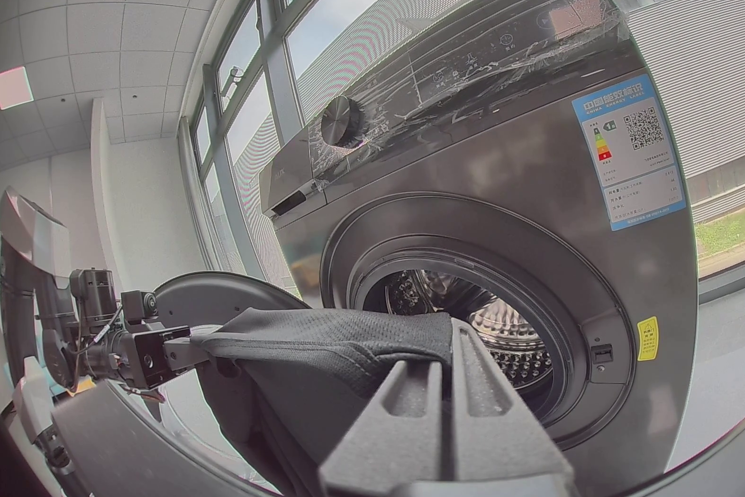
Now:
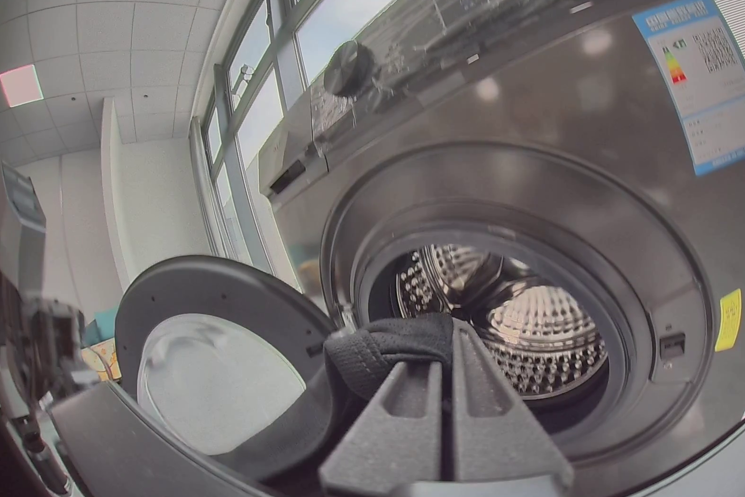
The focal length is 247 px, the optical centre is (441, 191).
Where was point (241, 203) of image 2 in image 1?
[231, 204]
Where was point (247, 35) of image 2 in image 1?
[236, 36]
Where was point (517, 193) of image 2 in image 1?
[477, 234]
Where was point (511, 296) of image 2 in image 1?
[489, 299]
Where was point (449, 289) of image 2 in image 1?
[434, 293]
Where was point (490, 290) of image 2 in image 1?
[469, 295]
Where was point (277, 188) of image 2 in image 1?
[280, 211]
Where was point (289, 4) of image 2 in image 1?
[279, 8]
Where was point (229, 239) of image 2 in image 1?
[217, 238]
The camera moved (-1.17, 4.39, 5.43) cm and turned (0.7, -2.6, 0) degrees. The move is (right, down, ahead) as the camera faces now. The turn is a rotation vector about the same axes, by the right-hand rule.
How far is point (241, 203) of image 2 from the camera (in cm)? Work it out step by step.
In image 1: (231, 204)
Lens distortion: too large to triangulate
Estimated depth: about 207.4 cm
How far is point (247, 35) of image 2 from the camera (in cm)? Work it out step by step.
In image 1: (236, 36)
Lens distortion: too large to triangulate
Estimated depth: about 174.3 cm
